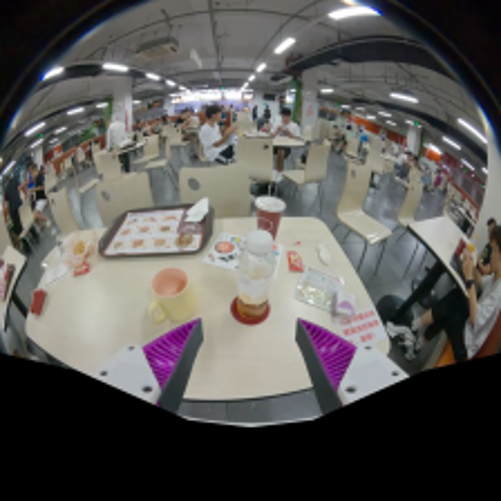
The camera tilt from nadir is 49°.
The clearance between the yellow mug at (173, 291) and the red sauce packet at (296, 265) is 27.2 cm.
